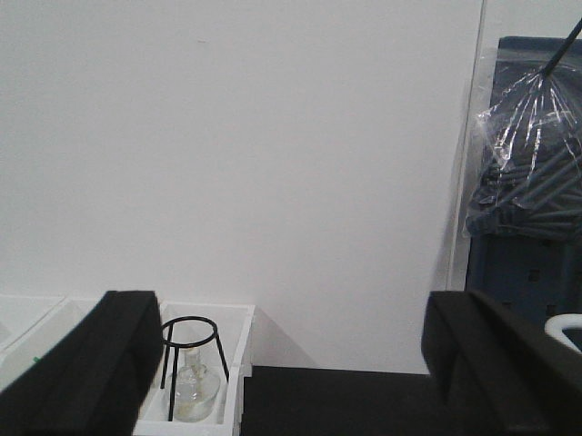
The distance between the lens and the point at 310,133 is 68.9 centimetres.
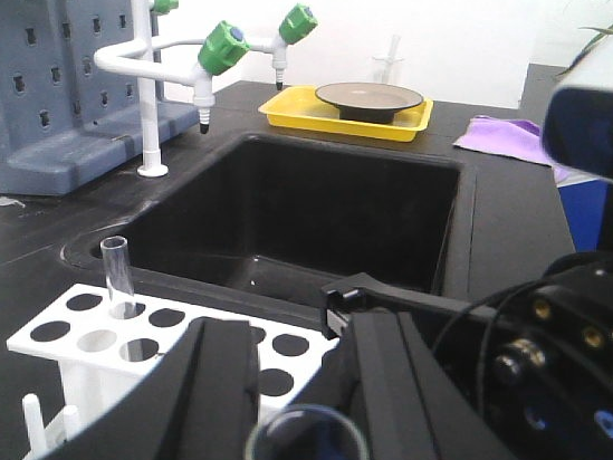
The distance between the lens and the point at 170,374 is 9.0 centimetres.
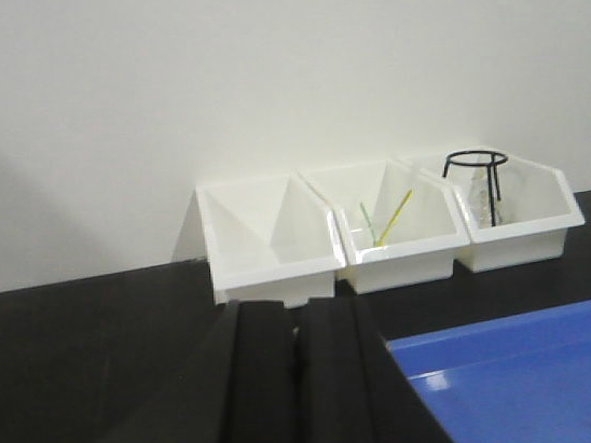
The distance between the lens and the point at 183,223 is 78.7 centimetres.
